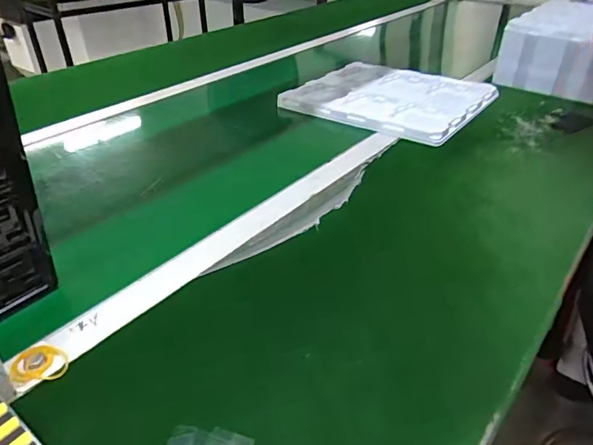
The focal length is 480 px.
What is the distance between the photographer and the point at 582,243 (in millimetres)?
504

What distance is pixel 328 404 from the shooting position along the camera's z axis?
1.199 ft

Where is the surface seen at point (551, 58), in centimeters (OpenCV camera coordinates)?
(46.0, -29.7, 86.0)

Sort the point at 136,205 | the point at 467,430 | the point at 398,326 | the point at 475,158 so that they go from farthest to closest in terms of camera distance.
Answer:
1. the point at 475,158
2. the point at 136,205
3. the point at 398,326
4. the point at 467,430

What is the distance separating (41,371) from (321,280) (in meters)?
0.253

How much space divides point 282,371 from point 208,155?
1.800ft

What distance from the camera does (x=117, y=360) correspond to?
40.0 cm

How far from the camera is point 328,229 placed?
1.784 feet

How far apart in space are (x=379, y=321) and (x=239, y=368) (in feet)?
0.439

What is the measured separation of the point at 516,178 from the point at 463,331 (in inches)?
12.40

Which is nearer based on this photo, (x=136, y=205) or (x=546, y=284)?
(x=546, y=284)

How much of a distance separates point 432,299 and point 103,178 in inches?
18.30

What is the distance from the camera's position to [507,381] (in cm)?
36.7

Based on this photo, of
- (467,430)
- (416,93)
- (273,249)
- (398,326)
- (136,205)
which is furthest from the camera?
(416,93)

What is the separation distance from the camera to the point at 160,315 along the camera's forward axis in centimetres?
43.4

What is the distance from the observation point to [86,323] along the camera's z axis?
42.9 centimetres

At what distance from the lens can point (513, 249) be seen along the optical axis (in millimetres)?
494

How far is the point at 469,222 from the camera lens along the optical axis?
21.67 inches

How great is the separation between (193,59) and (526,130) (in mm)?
849

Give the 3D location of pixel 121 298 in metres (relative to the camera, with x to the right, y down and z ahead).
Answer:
(-0.168, 0.073, 0.457)

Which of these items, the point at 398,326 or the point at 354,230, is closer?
the point at 398,326

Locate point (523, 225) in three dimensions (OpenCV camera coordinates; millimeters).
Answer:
(258, 3, 540)

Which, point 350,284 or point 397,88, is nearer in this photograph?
point 350,284
